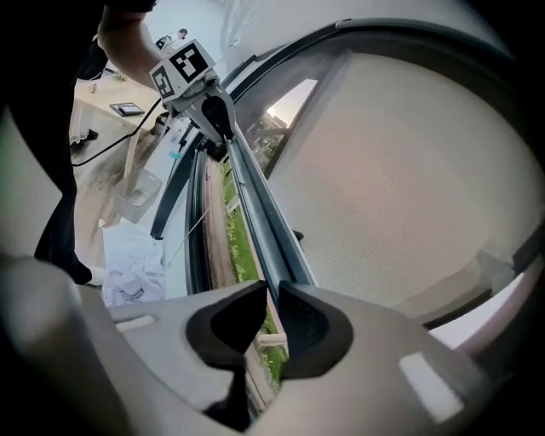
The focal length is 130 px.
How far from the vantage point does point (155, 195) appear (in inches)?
33.08

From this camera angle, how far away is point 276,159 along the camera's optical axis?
63.2cm

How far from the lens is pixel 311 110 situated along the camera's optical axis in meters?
0.445

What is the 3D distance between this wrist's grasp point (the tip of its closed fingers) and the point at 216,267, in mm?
210

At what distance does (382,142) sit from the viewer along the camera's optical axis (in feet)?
0.839

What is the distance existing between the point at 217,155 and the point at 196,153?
0.112 meters

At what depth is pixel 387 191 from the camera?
0.260 meters

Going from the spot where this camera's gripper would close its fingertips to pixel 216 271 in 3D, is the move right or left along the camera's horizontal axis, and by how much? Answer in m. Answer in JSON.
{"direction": "left", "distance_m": 0.118}

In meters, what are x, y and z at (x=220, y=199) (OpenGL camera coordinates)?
(-0.183, 0.059, -0.430)

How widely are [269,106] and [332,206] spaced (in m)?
0.488

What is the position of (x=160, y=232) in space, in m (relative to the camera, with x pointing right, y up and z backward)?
(-0.827, -0.115, -0.762)

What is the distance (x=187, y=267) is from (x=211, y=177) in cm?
33.9

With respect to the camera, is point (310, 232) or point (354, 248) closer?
point (354, 248)

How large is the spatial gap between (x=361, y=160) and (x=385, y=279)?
331mm

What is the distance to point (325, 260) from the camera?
0.398 metres

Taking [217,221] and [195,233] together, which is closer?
[195,233]

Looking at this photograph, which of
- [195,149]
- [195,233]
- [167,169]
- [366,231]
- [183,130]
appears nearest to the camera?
[195,233]

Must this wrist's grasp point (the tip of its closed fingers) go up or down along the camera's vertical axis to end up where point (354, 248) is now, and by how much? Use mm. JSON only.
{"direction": "down", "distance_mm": 38}

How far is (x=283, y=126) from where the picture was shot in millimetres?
520

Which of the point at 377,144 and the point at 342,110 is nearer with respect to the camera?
the point at 377,144

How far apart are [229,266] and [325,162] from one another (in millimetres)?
450

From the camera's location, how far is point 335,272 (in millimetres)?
365

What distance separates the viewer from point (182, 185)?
59.2cm

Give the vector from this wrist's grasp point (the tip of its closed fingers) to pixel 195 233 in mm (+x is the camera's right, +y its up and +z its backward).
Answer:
(-164, 15, -150)

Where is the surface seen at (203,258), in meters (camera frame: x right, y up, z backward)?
(-0.142, -0.085, -0.234)

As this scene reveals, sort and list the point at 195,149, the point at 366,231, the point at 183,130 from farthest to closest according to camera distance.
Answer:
the point at 183,130 → the point at 195,149 → the point at 366,231

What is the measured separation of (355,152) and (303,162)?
21.5 cm
